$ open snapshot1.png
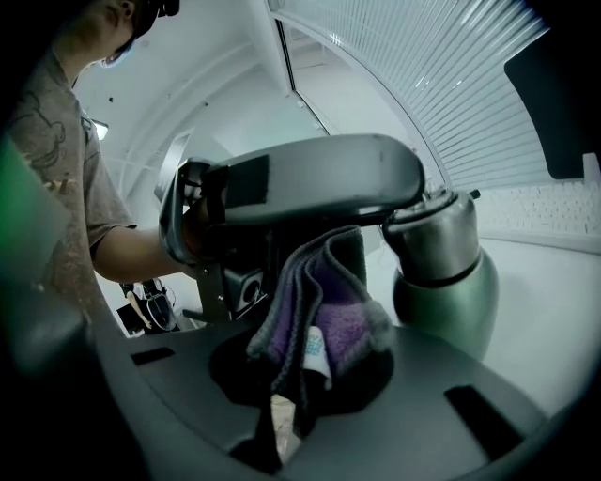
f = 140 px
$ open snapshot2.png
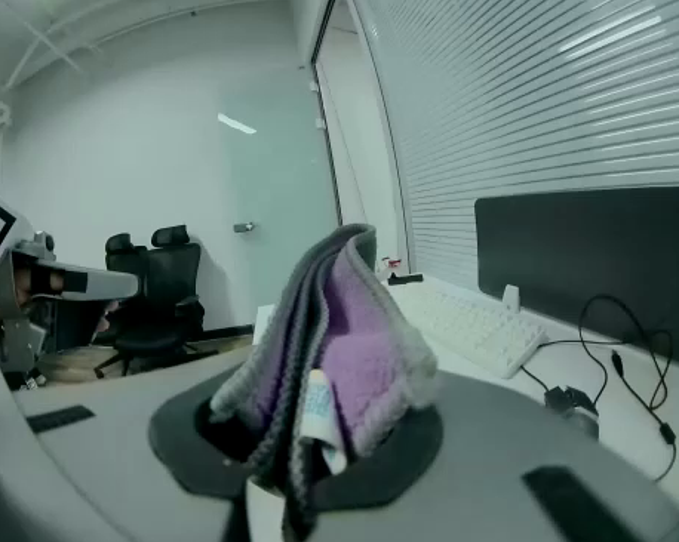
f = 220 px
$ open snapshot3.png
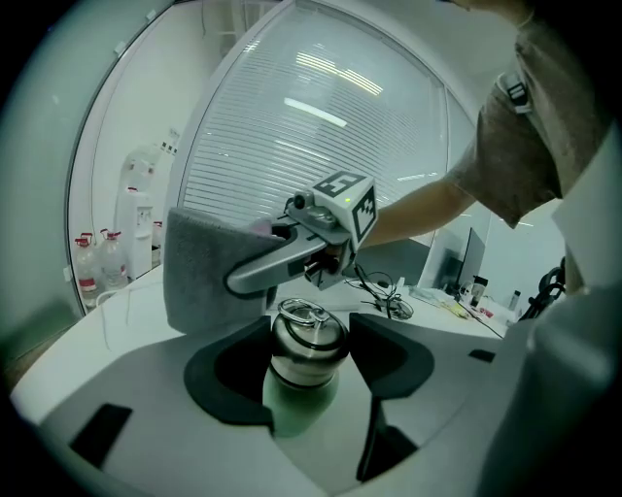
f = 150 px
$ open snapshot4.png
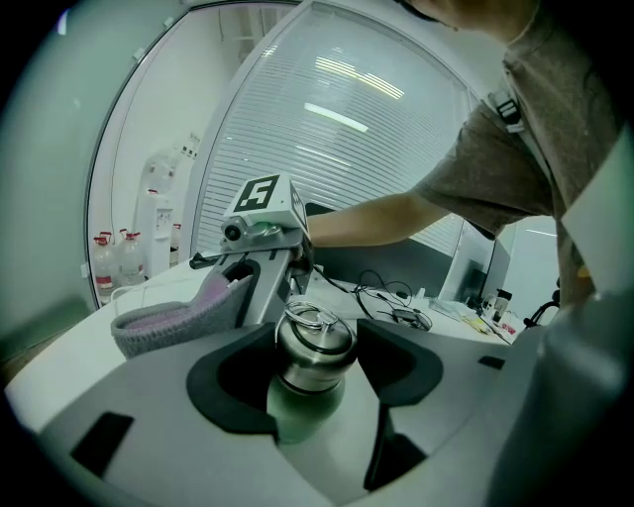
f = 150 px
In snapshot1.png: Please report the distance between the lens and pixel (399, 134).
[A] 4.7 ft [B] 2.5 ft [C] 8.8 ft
A

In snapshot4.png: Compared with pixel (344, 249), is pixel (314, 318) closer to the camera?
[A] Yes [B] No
A

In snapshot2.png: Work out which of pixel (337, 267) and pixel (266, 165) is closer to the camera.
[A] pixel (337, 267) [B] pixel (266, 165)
A

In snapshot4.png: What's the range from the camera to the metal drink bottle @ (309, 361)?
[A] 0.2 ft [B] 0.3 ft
A

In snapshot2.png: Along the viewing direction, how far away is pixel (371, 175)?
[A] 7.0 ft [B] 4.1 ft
A

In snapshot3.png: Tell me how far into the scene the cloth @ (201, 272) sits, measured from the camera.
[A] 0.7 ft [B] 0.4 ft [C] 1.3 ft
B

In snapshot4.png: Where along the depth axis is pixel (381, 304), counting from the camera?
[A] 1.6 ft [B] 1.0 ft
A

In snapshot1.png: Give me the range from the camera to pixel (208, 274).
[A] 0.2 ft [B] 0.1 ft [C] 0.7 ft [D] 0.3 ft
D

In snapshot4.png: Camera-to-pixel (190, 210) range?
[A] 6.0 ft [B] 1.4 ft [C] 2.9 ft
B

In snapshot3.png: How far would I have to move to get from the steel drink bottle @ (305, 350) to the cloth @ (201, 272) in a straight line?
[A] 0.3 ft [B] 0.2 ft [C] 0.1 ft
A

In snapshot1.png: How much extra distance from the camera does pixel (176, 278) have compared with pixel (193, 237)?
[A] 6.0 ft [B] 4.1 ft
A

